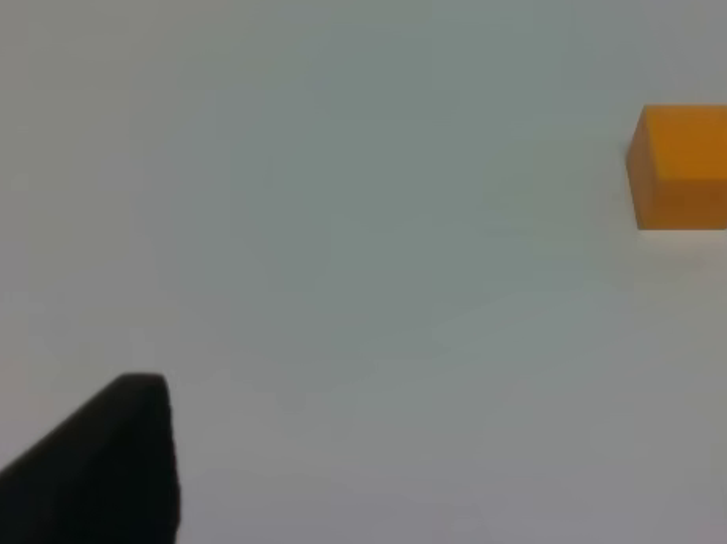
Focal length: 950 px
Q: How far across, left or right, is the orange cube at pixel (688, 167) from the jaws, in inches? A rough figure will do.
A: 4 in to the right
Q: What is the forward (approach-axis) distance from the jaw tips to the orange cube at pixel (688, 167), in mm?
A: Approx. 246 mm
